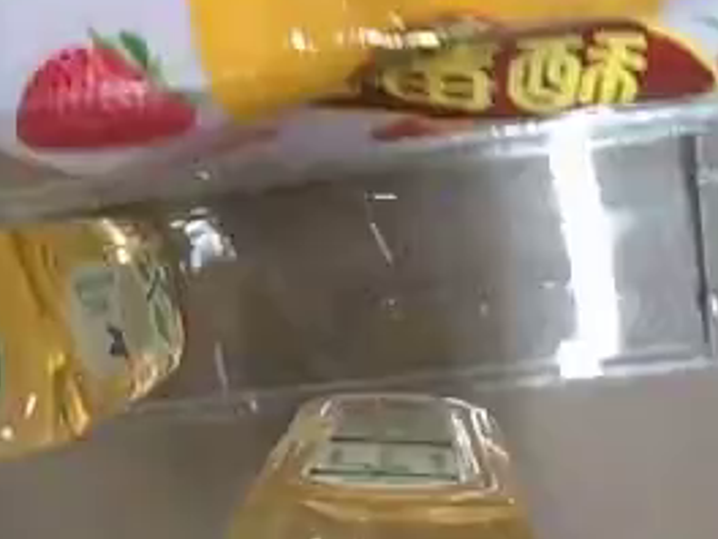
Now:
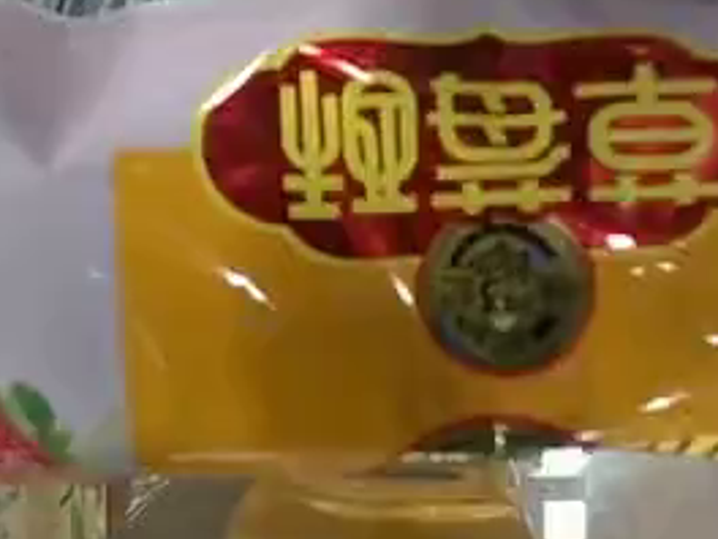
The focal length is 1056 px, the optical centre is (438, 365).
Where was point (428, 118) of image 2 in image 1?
out of view
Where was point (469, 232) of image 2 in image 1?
out of view
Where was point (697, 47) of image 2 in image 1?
out of view
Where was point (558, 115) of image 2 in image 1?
out of view
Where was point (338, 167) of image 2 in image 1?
out of view
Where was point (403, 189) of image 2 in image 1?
out of view
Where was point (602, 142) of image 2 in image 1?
out of view
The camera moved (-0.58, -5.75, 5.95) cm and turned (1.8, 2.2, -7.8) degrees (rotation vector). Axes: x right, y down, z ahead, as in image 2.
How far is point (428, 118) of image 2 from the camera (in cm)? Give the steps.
In image 1: out of view, so can't triangulate
Estimated depth ≈ 11.2 cm
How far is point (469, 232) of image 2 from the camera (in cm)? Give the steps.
In image 1: out of view, so can't triangulate
Estimated depth ≈ 11.2 cm
